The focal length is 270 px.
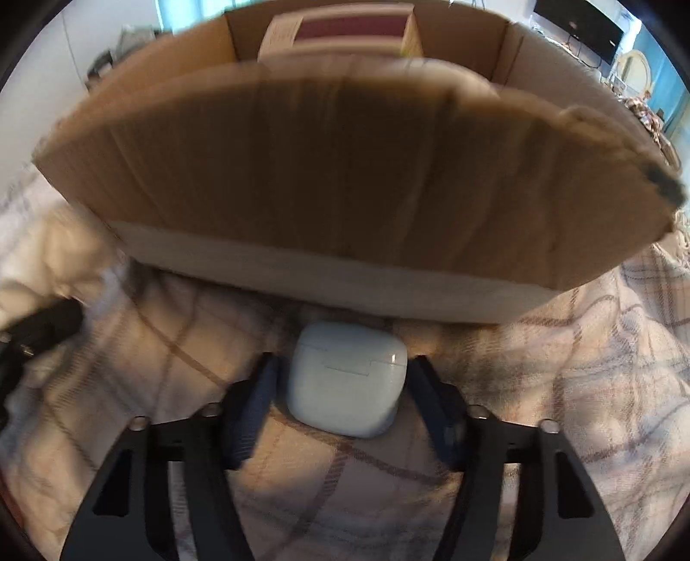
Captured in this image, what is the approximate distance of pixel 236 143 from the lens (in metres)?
0.034

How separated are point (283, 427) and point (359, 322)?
0.057m

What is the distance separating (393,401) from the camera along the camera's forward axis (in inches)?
3.89

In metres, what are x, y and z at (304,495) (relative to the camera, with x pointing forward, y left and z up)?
(0.087, 0.017, -0.087)

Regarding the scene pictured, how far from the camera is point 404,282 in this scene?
73 millimetres

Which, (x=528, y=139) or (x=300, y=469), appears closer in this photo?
(x=528, y=139)

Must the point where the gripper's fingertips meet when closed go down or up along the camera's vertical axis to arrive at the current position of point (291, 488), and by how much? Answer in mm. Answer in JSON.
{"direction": "down", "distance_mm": 48}

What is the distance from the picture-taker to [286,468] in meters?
0.092

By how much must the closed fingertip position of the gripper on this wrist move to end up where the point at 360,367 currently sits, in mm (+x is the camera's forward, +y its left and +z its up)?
(-27, -5, 6)

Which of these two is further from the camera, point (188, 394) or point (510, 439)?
point (188, 394)

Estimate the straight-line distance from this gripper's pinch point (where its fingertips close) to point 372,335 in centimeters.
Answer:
3.0

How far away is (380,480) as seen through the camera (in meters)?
0.090

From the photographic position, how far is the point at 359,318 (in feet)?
0.384

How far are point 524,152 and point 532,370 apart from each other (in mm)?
104

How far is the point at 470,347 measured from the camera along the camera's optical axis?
107 mm

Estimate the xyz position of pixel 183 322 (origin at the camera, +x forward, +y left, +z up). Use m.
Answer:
(0.120, 0.085, -0.017)

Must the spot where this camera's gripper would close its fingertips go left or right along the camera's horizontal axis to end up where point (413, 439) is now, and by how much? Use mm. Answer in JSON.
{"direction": "right", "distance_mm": 28}

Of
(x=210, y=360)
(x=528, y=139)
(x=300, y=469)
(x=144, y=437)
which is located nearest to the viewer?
(x=528, y=139)

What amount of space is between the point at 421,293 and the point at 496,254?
0.101ft

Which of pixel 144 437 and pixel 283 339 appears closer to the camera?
pixel 144 437

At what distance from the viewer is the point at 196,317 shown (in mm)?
122

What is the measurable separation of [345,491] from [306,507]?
19 millimetres

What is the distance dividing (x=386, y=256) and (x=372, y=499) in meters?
0.100

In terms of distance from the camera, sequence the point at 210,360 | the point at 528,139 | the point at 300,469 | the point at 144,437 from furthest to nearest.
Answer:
the point at 210,360, the point at 300,469, the point at 144,437, the point at 528,139

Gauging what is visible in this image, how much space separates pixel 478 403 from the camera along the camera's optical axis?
9.2cm

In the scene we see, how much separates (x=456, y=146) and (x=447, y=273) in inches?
1.55

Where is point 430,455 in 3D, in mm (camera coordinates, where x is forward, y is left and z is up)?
(91, -35, -69)
